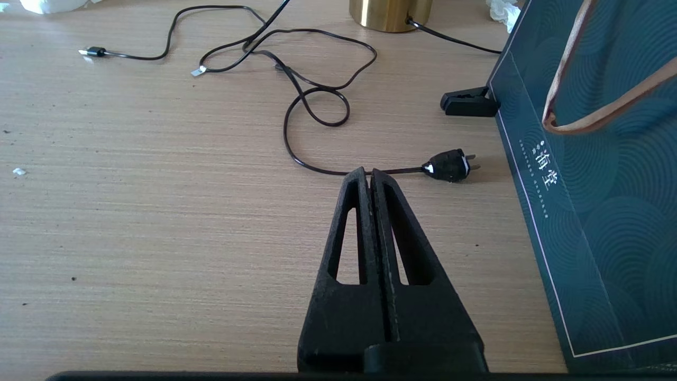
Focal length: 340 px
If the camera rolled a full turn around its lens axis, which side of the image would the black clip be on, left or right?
Right.
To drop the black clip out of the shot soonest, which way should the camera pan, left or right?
Left.
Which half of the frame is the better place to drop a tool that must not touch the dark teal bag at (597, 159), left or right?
Left.
